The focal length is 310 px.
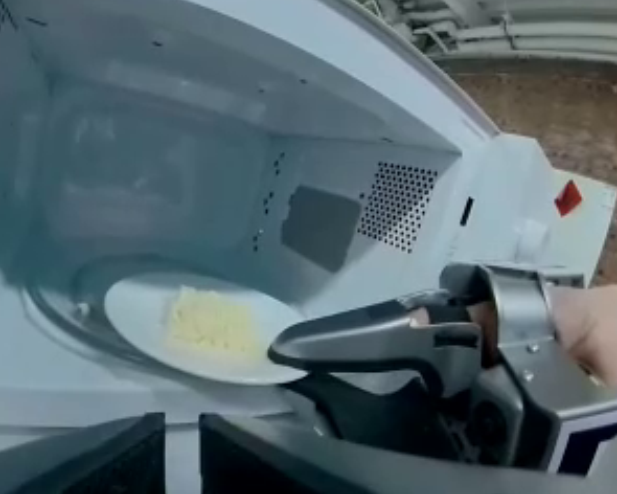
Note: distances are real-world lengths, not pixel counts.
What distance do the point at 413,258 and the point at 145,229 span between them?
0.963 feet

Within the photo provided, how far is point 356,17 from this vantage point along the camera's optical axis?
0.142 m

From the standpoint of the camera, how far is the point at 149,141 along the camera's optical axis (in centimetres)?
32.3

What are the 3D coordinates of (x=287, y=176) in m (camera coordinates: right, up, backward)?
(-0.023, 0.084, -0.386)

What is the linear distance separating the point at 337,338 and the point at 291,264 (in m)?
0.200

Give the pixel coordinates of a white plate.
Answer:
[139, 317]

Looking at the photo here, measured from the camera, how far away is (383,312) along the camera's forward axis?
17.2 centimetres

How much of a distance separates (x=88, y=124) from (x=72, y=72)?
0.071m

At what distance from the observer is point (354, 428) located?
0.521ft

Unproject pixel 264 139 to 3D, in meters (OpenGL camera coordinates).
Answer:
(-0.052, 0.141, -0.408)

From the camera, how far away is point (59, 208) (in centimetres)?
27.5

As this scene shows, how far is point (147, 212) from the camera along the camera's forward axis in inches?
13.67

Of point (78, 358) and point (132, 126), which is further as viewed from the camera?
point (132, 126)

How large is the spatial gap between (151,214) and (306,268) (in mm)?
197

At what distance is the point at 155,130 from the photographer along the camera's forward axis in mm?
323

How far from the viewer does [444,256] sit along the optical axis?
0.257 m

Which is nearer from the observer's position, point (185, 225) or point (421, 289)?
point (421, 289)

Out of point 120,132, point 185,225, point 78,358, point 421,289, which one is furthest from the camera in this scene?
point 185,225
